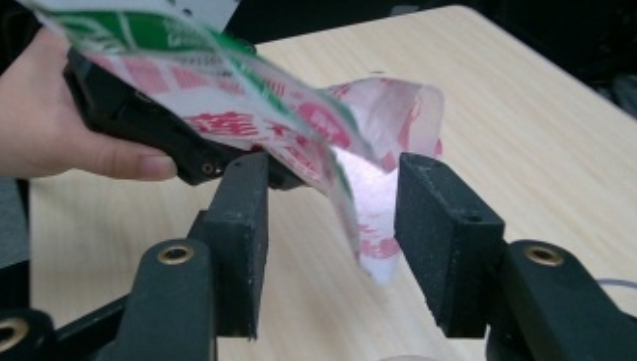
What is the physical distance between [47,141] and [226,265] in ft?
0.567

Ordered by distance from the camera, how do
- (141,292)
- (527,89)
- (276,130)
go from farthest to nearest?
(527,89), (276,130), (141,292)

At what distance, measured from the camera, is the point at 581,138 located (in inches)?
17.38

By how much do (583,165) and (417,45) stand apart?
239mm

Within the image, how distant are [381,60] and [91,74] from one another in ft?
1.292

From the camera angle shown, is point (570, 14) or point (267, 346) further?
point (570, 14)

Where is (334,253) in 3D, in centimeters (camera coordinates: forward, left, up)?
(33.2, -1.2, -5.7)

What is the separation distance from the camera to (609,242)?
1.176ft

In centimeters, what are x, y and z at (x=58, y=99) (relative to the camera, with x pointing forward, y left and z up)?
(19.6, 12.7, 4.0)

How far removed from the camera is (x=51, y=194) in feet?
1.148

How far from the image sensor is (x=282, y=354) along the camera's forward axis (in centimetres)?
28.0

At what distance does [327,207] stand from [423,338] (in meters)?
0.125

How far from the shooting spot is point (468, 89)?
48.4cm

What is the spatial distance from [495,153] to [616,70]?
1.482m

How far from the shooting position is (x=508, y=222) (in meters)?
0.364

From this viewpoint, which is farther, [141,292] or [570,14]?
[570,14]

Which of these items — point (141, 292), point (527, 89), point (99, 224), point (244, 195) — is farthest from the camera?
point (527, 89)

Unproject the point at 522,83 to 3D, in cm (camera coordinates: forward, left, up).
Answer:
(49.8, -23.8, 11.4)

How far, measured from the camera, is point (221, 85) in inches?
5.26

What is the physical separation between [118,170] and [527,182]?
0.350 meters

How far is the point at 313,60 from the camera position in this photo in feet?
1.655

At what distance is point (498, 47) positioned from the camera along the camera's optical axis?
549mm

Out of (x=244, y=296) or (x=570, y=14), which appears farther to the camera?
(x=570, y=14)
